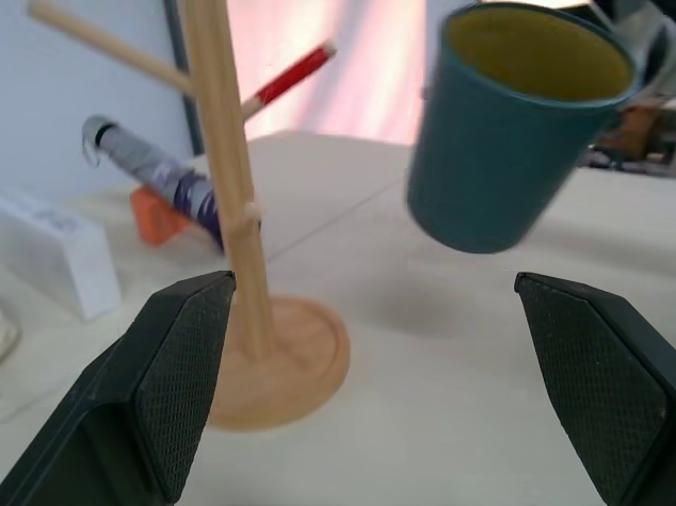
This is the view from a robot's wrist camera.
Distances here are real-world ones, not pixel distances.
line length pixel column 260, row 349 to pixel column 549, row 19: 25 cm.
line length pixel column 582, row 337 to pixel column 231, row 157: 19 cm.
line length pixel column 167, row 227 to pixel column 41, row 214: 13 cm.
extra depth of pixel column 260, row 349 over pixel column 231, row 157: 7 cm.
